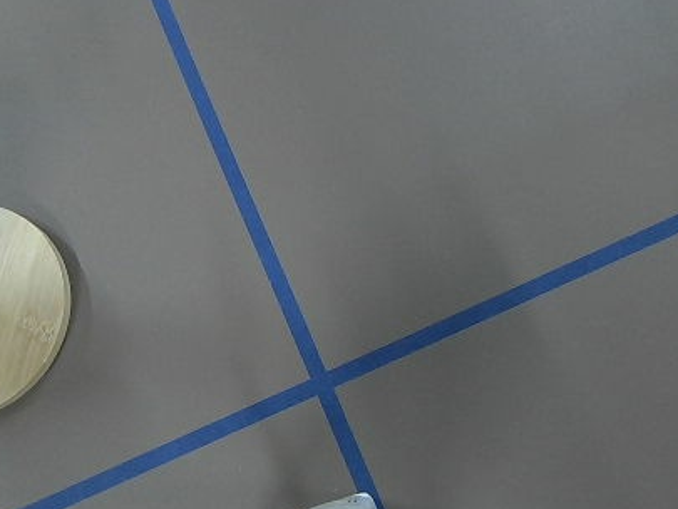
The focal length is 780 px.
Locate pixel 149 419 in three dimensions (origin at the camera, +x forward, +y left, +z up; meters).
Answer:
(0.444, 0.108, -0.094)

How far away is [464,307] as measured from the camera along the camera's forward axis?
44.2 centimetres

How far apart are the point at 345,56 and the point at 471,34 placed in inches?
3.09

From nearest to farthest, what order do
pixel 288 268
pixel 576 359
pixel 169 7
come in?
pixel 576 359
pixel 288 268
pixel 169 7

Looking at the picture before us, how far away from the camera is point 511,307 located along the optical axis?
0.439 m

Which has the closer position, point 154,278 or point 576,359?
point 576,359

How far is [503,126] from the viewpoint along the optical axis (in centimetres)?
46.5

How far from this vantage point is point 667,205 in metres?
0.445

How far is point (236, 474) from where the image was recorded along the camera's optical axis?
1.417ft

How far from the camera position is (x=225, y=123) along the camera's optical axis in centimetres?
48.2

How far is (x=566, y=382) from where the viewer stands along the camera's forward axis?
1.400 feet

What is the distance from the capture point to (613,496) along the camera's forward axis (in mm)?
411

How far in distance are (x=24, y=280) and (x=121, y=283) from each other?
5.5 centimetres

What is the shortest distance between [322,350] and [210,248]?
91 millimetres

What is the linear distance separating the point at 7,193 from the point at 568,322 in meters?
0.345

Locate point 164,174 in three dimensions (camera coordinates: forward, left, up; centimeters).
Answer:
(47.8, 10.6, 4.9)

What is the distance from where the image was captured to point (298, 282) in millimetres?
454

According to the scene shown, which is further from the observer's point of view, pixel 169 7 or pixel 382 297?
pixel 169 7

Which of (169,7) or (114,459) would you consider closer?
(114,459)

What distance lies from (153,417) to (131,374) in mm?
29

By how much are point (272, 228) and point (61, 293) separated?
5.02 inches

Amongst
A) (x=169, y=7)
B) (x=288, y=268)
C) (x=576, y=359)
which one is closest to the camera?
(x=576, y=359)

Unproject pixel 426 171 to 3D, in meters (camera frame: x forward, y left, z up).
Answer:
(0.463, -0.052, 0.049)
